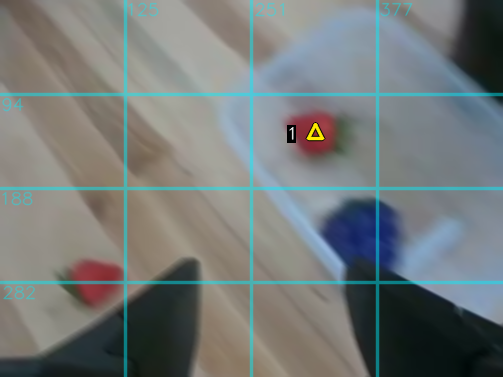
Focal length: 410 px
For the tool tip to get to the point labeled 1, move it 4.5 cm to the right, 0.3 cm up and 18.5 cm forward.
